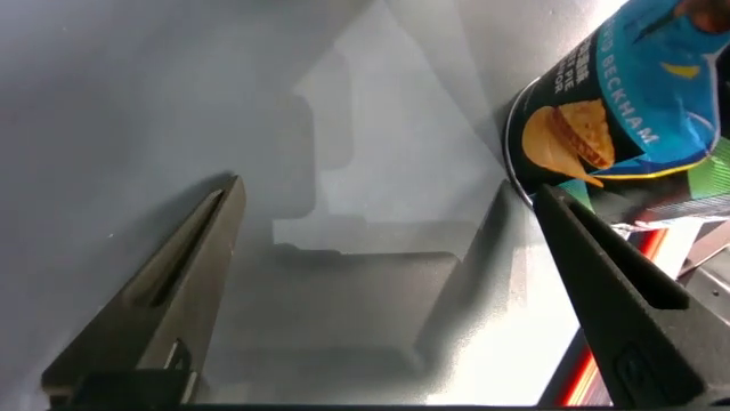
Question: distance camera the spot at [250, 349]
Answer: About 12.1 centimetres.

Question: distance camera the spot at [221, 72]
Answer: About 13.7 centimetres.

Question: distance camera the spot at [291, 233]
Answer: About 12.9 centimetres.

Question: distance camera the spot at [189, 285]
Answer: About 8.7 centimetres.

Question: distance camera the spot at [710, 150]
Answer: About 8.1 centimetres.

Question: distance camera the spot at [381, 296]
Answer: About 12.8 centimetres.

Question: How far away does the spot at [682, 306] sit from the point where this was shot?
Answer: About 8.0 centimetres.

